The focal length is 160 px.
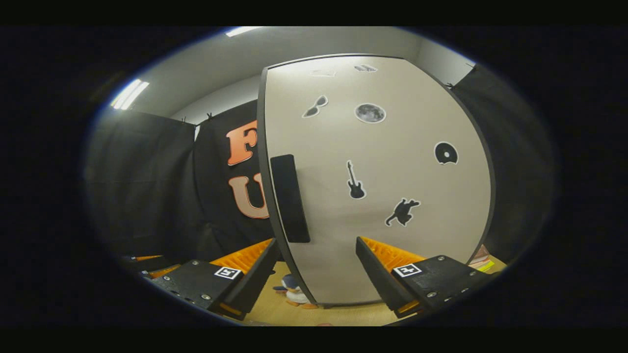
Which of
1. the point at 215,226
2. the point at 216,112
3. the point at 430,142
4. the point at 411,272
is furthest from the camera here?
the point at 216,112

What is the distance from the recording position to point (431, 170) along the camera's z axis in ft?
0.547

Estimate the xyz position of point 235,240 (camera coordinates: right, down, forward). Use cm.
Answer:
(-57.8, 49.8, 94.8)

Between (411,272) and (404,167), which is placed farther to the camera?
(404,167)

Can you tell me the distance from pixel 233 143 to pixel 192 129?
1.279 feet

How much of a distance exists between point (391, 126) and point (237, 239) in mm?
1161

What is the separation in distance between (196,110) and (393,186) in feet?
5.919

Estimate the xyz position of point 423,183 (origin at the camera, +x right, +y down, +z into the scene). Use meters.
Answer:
(0.142, 0.005, 0.168)

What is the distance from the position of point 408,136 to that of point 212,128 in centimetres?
120.9

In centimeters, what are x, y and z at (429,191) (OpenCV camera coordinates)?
(15.1, 1.7, 16.6)

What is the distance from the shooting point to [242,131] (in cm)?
94.5

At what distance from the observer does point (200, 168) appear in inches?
34.38

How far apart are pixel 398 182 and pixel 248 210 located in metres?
0.973

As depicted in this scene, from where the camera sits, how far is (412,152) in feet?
0.566

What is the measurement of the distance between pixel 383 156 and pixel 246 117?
3.675 ft

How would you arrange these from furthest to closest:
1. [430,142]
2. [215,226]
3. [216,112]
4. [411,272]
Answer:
1. [216,112]
2. [215,226]
3. [430,142]
4. [411,272]

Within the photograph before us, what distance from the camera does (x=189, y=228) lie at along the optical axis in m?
0.664

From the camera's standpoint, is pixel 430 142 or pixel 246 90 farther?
pixel 246 90

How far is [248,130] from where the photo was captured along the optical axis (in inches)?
37.85

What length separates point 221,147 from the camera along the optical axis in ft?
3.052

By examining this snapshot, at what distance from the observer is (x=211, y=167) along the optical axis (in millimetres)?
902

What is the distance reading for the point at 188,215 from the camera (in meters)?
0.685

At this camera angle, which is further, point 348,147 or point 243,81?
point 243,81
